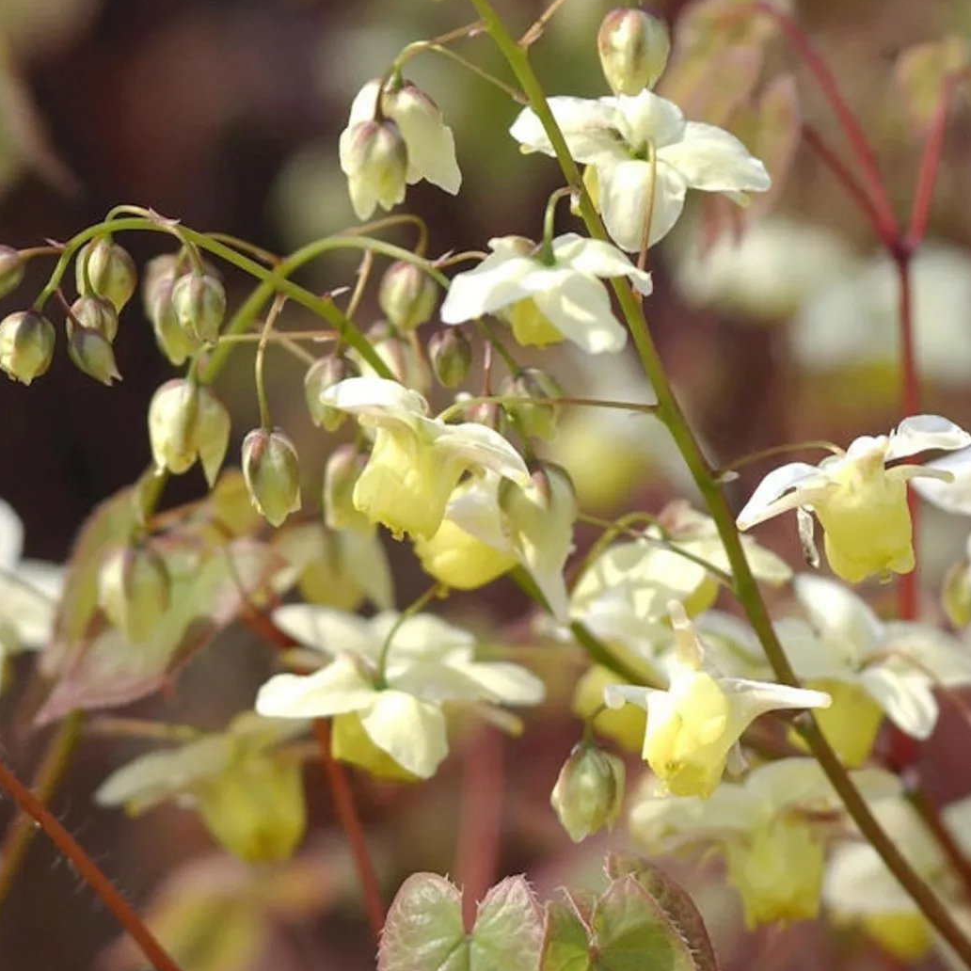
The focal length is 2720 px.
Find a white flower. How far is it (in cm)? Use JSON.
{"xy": [389, 686], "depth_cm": 23.7}
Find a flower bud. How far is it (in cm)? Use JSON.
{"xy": [374, 167], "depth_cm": 21.2}
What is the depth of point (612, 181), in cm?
21.4
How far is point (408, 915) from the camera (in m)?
0.212
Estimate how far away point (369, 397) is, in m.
0.204
